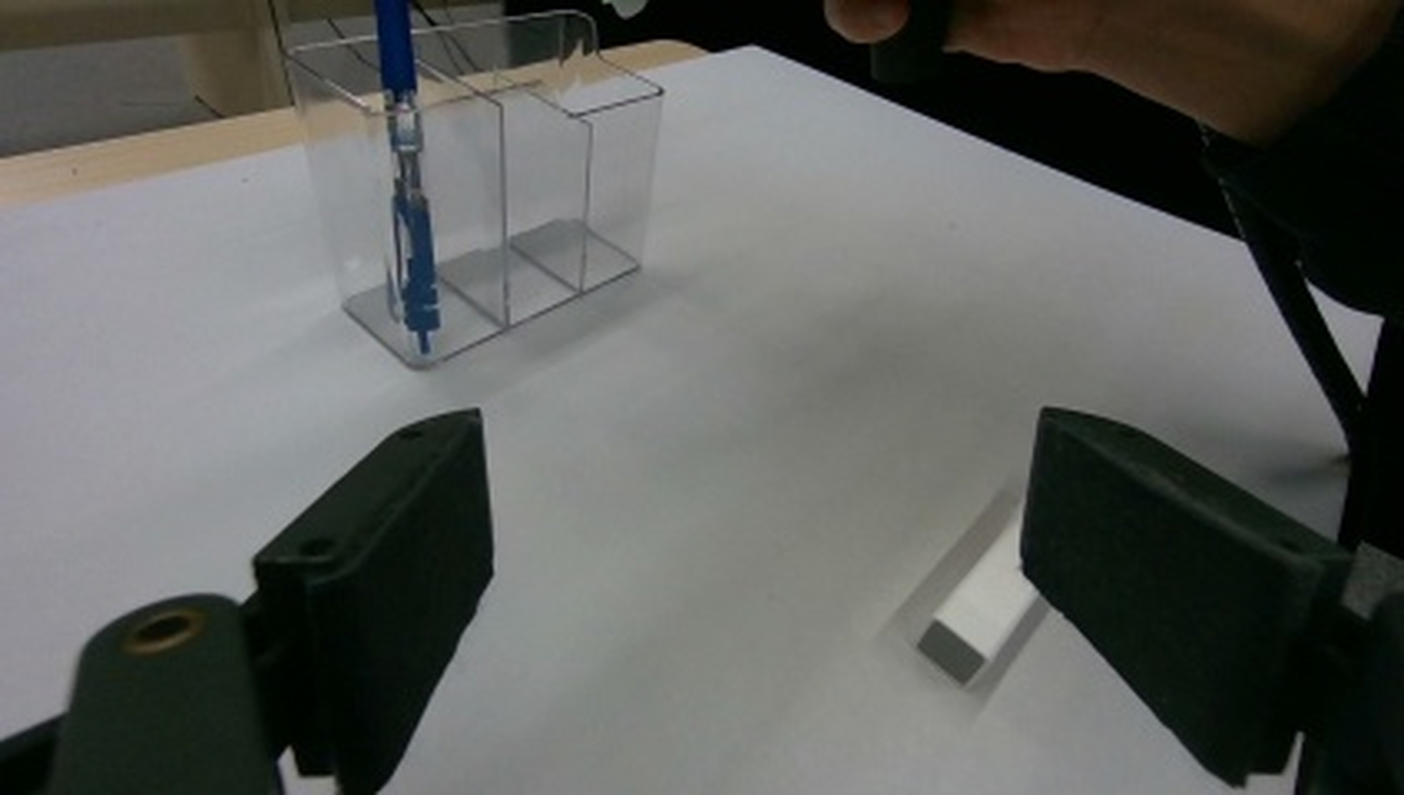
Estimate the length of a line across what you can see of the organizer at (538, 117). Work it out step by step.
Physical size ≈ 13.1 cm
Edges: (323, 215), (653, 142)
Size in pixels = √((653 - 323)² + (215 - 142)²) = 338 px
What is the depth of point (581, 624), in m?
0.208
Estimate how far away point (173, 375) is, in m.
0.254
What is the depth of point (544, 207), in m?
0.277
